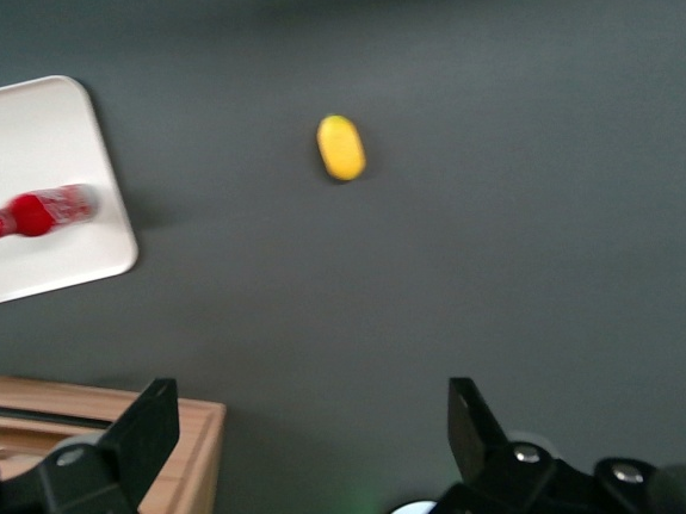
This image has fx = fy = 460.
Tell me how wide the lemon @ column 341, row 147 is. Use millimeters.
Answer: 57 mm or so.
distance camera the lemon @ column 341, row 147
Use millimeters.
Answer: Its depth is about 569 mm.
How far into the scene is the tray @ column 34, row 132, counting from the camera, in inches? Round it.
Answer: Close to 23 in.
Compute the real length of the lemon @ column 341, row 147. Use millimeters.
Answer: I make the lemon @ column 341, row 147 about 87 mm.
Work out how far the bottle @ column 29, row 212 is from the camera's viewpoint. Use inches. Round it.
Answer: Roughly 19 in from the viewpoint.
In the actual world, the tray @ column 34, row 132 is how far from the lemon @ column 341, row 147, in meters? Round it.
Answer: It's about 0.40 m.
